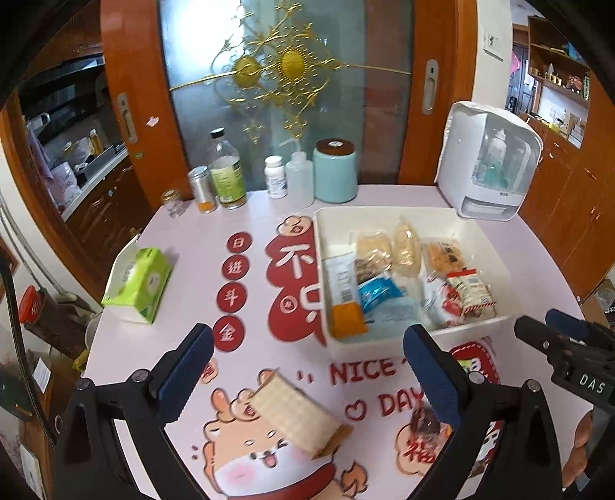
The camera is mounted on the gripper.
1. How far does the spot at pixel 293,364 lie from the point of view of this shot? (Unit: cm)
30.5 cm
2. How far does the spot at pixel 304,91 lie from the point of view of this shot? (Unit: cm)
45.1 cm
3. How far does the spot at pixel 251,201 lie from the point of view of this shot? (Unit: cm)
57.9 cm
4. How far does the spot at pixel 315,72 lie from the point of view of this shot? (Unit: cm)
41.5 cm
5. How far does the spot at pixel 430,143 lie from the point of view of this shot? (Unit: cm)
54.2 cm
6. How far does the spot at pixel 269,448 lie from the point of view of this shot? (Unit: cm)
22.4 cm
